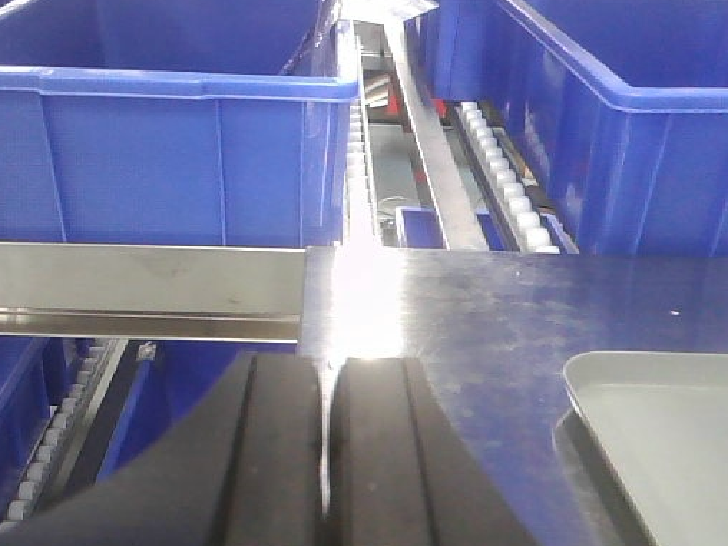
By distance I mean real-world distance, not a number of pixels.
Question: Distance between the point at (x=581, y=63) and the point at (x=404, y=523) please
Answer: 59.9 cm

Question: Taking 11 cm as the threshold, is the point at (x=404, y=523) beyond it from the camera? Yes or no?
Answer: no

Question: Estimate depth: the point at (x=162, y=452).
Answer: 8.7 cm

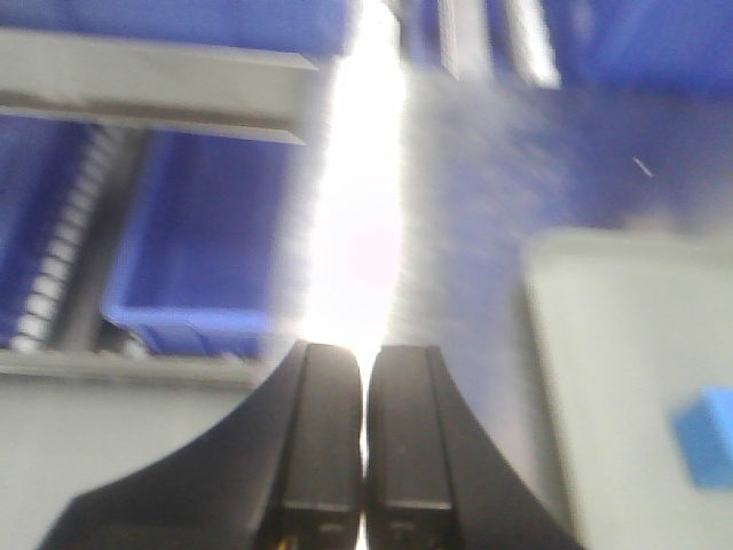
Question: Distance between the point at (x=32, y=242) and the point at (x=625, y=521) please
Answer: 91.1 cm

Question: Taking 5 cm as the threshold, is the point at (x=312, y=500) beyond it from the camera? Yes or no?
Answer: yes

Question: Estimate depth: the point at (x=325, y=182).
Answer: 37.4 cm

